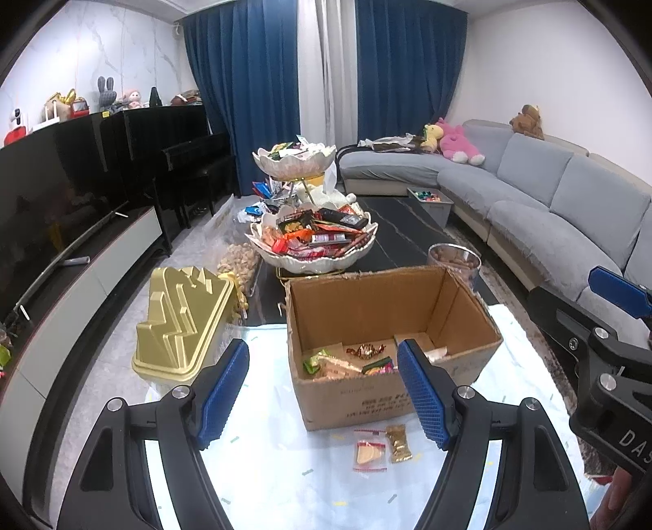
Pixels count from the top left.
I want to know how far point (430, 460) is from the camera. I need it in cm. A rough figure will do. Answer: 24
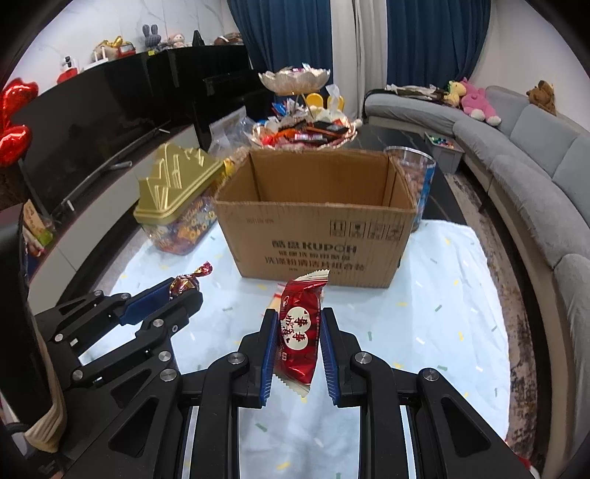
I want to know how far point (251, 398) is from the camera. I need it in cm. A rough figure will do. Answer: 7
